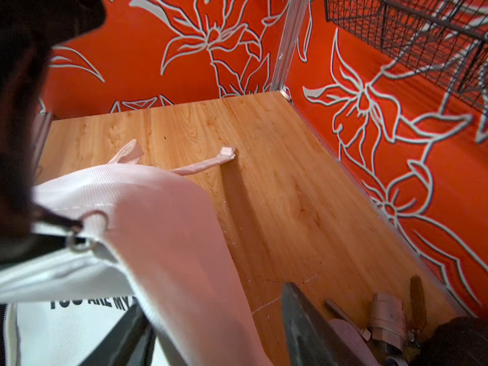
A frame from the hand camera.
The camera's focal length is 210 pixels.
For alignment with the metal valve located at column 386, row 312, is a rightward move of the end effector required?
Yes.
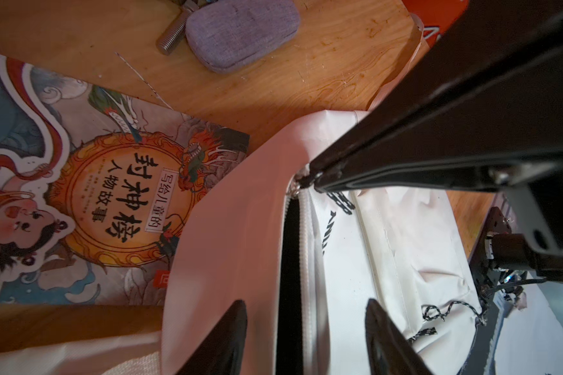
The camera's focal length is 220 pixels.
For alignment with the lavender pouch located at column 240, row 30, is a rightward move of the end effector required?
No.
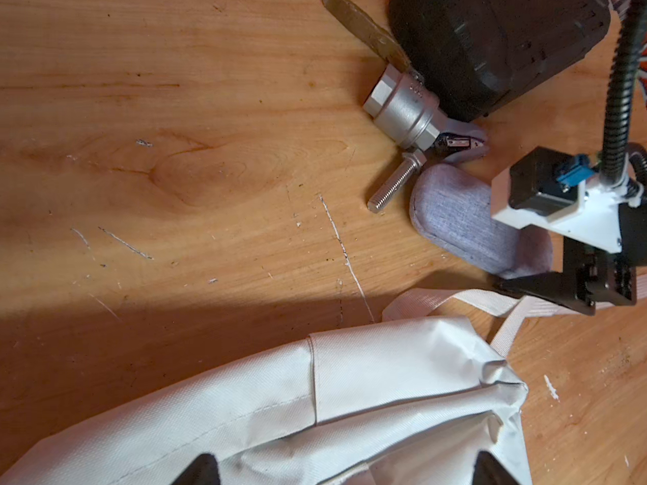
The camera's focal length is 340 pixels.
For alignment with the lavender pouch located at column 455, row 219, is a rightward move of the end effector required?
Yes.
